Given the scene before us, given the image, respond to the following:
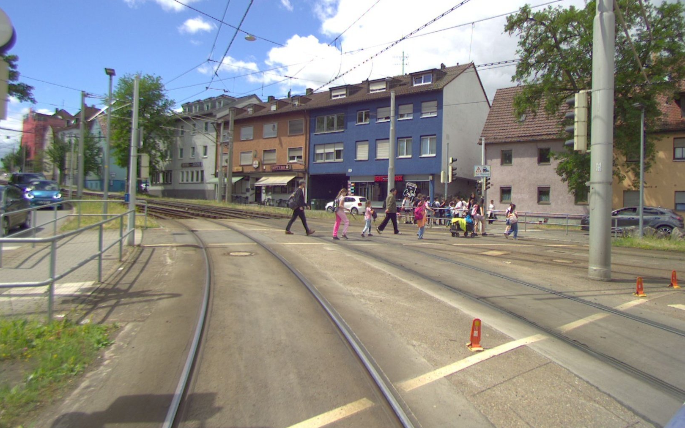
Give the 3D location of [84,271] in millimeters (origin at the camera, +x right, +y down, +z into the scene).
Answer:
(-4309, 922, 7287)

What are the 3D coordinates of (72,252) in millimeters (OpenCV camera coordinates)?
(-5683, 763, 9170)

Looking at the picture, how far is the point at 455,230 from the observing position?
1589 cm

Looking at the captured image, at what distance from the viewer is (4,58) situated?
628cm

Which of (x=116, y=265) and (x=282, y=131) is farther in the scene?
(x=282, y=131)

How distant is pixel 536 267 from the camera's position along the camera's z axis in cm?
841

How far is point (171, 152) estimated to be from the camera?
56880 mm

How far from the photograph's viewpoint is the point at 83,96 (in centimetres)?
2780

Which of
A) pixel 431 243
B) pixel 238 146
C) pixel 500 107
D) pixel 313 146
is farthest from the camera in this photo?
pixel 238 146

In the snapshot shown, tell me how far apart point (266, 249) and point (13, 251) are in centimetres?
502

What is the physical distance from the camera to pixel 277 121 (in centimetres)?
4463

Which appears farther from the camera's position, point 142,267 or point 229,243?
point 229,243

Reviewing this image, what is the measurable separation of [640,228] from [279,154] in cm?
3448

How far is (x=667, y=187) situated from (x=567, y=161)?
643 centimetres

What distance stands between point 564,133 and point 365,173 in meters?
16.6

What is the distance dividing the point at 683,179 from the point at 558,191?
6704 millimetres

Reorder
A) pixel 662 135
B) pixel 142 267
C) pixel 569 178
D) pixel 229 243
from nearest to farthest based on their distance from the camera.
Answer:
pixel 142 267, pixel 229 243, pixel 662 135, pixel 569 178

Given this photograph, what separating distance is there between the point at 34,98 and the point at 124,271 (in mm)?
30334

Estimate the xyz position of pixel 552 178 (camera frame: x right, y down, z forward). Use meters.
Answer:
(14.23, -2.31, 27.77)

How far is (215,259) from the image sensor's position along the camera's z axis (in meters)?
8.66

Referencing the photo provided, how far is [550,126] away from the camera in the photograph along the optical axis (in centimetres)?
2807

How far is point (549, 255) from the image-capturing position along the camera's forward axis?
10.5m

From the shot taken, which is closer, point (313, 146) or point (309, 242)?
point (309, 242)
